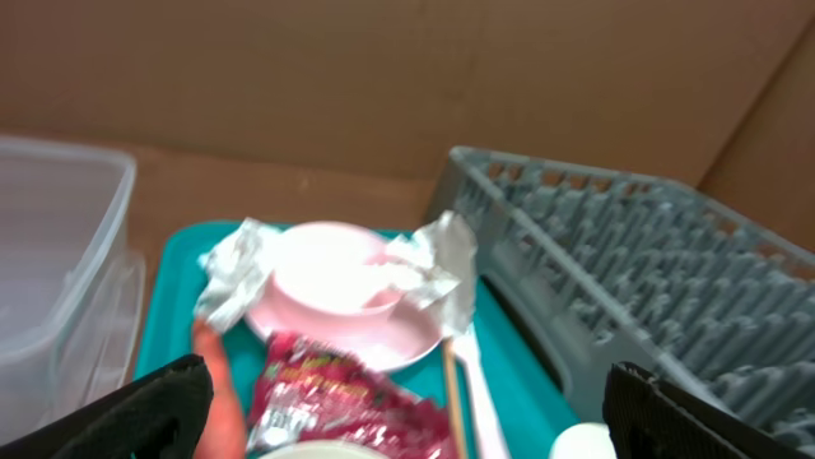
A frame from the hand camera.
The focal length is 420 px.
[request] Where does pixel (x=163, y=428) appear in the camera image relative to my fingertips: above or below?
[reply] Below.
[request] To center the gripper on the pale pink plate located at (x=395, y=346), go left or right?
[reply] Left.
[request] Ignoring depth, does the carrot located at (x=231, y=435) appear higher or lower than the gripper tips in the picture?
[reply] Lower.
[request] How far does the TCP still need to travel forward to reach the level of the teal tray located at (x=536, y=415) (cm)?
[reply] 16.0 cm.
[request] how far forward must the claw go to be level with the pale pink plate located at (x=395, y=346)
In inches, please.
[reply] 7.5 in.
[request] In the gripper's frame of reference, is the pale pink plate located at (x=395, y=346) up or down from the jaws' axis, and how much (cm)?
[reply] 16.1 cm down.
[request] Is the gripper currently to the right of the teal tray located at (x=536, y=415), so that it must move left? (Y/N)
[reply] N.
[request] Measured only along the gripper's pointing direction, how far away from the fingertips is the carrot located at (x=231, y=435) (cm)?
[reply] 8.0 cm.
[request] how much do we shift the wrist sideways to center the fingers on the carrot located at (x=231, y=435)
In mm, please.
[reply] 95 mm left.
